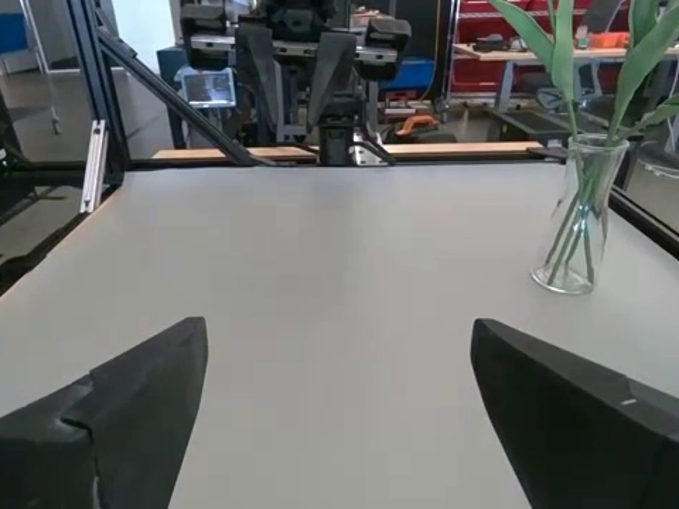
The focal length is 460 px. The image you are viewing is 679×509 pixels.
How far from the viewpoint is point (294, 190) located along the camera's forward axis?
0.688m

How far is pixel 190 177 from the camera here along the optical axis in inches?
28.97

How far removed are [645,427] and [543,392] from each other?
0.020 metres

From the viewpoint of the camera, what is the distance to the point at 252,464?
0.290 metres

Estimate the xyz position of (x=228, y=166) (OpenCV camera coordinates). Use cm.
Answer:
(-19.2, -15.2, 77.2)

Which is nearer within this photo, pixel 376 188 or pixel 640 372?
pixel 640 372

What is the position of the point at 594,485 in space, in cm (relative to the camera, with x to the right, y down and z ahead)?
(3.9, 3.5, 7.2)

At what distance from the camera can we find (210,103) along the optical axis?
8.303 ft

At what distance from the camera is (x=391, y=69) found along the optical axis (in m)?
0.395

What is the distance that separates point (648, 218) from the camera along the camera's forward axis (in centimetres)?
57.1

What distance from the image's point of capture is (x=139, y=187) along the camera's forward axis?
705 mm

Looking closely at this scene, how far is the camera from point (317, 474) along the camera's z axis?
0.285m

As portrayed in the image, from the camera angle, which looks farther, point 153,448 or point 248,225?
point 248,225

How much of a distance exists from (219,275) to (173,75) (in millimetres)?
2358

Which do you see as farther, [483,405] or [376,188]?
[376,188]

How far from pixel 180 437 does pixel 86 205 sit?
0.657 meters

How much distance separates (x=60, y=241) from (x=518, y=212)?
1.944ft
